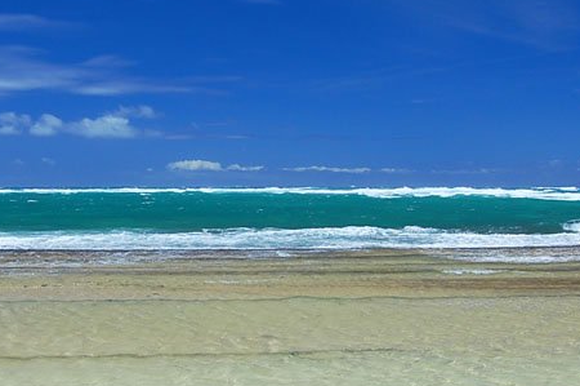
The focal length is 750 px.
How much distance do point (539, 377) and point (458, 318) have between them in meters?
3.85

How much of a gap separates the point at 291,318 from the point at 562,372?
4.46 m

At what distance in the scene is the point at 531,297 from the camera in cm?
1459

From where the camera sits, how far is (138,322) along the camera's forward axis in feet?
36.7

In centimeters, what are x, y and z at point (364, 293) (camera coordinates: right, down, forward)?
(146, 202, 1510)

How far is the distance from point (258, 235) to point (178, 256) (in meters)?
8.64

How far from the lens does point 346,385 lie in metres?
7.64

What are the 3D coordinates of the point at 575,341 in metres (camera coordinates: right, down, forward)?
(3.74, 1.97, 10.20)

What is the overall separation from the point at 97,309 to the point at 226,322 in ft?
8.35

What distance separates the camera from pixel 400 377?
7981 millimetres

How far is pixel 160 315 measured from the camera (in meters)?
11.8

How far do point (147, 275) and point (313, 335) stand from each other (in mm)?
8305

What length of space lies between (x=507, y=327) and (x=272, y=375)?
4.62m

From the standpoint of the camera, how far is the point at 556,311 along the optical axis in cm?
1275

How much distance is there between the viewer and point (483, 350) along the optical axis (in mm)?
9519

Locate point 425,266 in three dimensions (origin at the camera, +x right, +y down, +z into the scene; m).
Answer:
(3.63, 2.00, 20.54)

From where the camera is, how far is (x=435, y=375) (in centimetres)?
812

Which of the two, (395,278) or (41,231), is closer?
(395,278)

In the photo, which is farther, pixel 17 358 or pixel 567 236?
pixel 567 236

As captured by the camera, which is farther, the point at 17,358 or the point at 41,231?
the point at 41,231

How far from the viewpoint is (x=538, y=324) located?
11474 mm

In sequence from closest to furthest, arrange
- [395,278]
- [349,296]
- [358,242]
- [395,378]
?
1. [395,378]
2. [349,296]
3. [395,278]
4. [358,242]

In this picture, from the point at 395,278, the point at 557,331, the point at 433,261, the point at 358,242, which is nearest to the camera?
the point at 557,331
